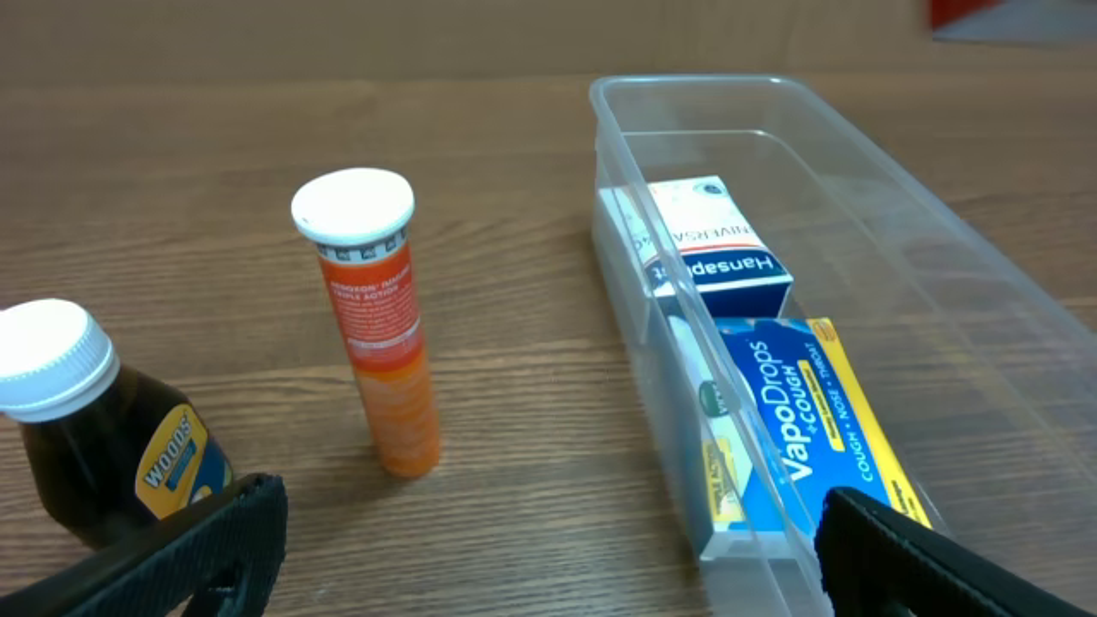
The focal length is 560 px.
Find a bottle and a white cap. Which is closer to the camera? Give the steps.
Bottle: pixel (127, 460), depth ~ 16.9 cm
White cap: pixel (59, 360), depth ~ 14.5 cm
Compare the depths: 14.5 < 16.9
Closer to the camera: white cap
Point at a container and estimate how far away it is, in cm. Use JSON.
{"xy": [352, 206], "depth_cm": 15.4}
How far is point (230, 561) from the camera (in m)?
0.08
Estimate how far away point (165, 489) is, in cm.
18.4
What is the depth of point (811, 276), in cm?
32.8
